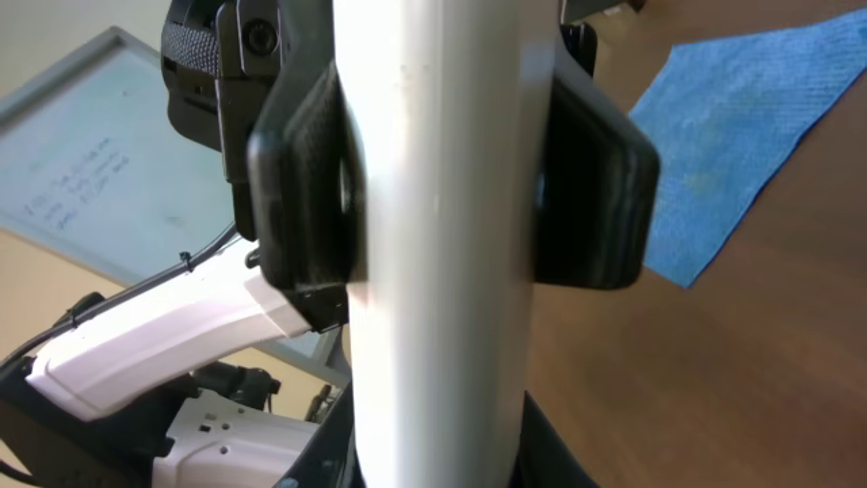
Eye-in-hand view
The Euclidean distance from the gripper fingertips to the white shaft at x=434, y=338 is 4.2 centimeters.
